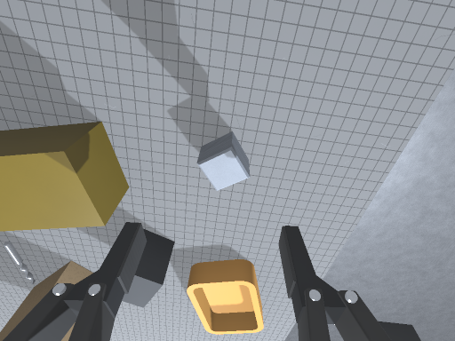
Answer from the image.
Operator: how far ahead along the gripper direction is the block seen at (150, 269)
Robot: 2.4 cm
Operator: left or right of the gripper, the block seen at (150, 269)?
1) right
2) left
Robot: 2)
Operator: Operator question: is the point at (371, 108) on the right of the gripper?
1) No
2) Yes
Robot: 2)
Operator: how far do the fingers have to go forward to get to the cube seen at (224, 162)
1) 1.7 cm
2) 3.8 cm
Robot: 2)
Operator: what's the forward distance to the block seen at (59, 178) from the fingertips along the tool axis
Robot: 2.1 cm
